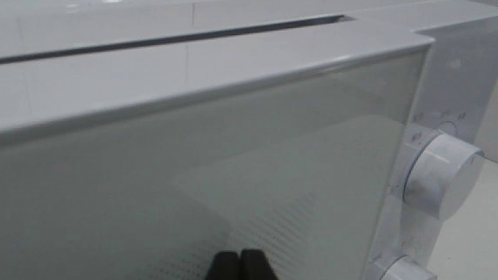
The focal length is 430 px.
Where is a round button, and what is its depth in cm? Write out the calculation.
Pixel: (444, 171)
Edges: (425, 212), (461, 140)
Span in the image = √((461 - 425)² + (212 - 140)²) = 80 px
Actual span ≈ 4.1 cm
Depth = focal length × actual span / span in the image = 430 × 4.1 / 80 = 22.0 cm
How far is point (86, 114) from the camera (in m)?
0.084
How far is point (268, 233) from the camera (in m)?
0.139
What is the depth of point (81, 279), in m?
0.098
